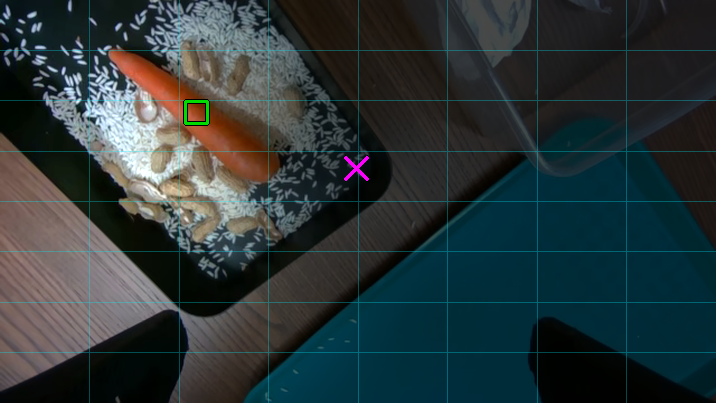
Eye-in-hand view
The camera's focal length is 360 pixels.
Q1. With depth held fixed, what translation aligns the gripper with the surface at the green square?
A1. 110 mm to the left, 19 mm up

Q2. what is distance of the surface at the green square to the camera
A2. 245 mm

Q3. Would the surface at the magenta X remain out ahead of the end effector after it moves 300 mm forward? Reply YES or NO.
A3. NO

